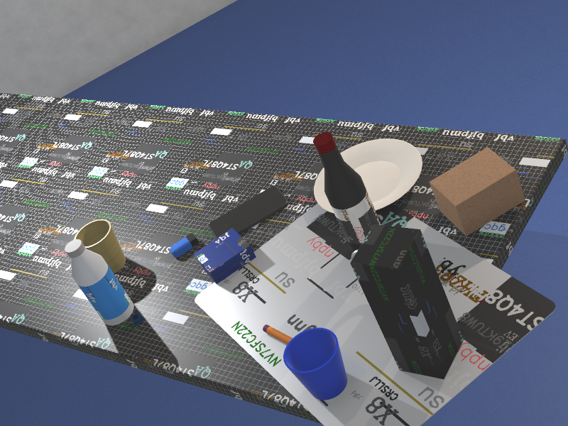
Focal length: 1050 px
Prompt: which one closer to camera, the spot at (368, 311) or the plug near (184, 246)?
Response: spot at (368, 311)

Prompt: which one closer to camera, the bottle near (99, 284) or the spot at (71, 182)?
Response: bottle near (99, 284)

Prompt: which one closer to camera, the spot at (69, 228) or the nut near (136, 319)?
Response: nut near (136, 319)

